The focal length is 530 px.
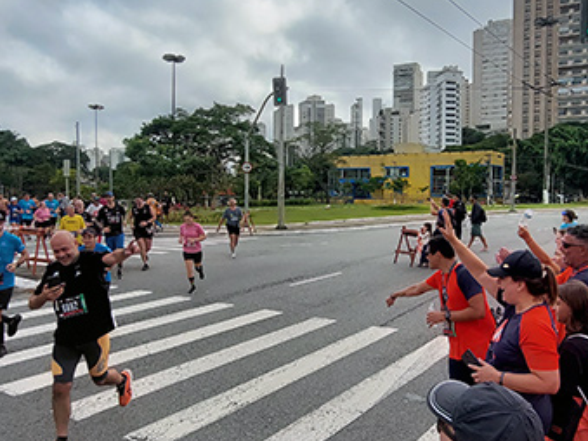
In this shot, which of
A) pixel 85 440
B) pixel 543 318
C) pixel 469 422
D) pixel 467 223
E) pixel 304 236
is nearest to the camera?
pixel 469 422

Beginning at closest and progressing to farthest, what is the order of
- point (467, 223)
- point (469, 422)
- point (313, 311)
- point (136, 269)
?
1. point (469, 422)
2. point (313, 311)
3. point (136, 269)
4. point (467, 223)

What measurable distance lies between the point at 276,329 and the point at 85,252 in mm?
3922

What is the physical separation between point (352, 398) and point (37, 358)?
4087 mm

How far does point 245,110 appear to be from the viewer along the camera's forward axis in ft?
165

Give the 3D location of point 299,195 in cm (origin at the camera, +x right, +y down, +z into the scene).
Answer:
(77, -313, 6570)

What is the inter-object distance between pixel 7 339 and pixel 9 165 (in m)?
81.5

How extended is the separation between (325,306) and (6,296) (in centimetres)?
505

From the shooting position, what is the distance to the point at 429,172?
77571 millimetres

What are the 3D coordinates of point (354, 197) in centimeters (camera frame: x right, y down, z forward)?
(909, -344, 7719)

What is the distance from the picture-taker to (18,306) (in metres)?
9.74

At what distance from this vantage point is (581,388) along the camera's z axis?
2.79 m

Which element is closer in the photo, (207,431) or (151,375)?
(207,431)

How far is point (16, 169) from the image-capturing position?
71.0m

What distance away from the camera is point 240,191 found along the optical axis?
4665cm

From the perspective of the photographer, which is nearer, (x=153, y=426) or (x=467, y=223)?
(x=153, y=426)

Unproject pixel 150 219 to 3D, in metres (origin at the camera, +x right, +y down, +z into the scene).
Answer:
(-3.62, -0.02, 13.42)

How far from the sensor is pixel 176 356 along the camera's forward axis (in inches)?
267

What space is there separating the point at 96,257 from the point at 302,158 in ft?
245

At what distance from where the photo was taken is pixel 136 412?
5108 mm

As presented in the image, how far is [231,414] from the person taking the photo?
5058 millimetres

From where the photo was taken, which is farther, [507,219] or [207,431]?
[507,219]

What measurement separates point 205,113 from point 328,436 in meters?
46.7
